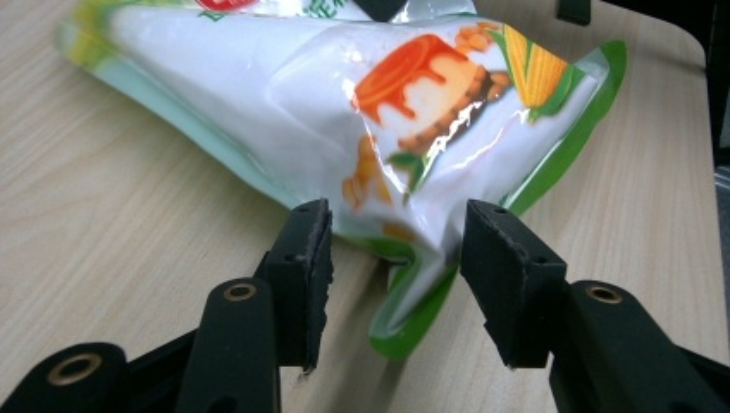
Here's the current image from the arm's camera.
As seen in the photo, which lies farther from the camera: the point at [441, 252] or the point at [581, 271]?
The point at [581, 271]
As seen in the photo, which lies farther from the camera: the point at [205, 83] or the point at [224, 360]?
The point at [205, 83]
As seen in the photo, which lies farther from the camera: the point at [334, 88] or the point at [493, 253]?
The point at [334, 88]
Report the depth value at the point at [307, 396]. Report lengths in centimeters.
Approx. 11.3 centimetres
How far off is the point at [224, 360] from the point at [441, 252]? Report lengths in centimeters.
Approx. 5.8 centimetres
